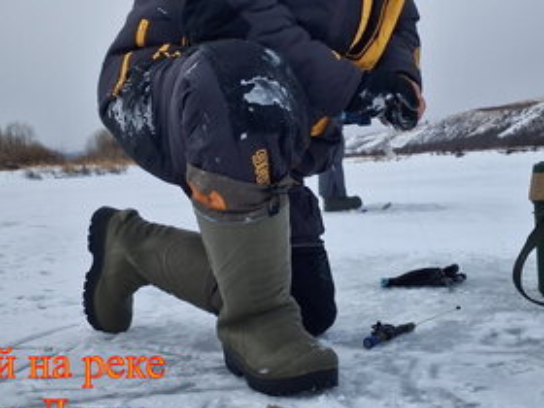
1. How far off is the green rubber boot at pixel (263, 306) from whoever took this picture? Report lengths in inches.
roughly 78.0 in
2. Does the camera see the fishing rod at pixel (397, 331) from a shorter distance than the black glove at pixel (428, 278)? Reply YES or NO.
YES
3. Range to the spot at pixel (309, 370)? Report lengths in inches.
roughly 74.7 in
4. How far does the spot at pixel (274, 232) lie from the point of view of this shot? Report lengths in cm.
roughly 195.7 cm
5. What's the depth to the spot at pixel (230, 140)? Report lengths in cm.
roughly 188.0 cm
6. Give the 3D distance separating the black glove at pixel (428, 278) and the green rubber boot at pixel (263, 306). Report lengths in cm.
roughly 105.3 cm
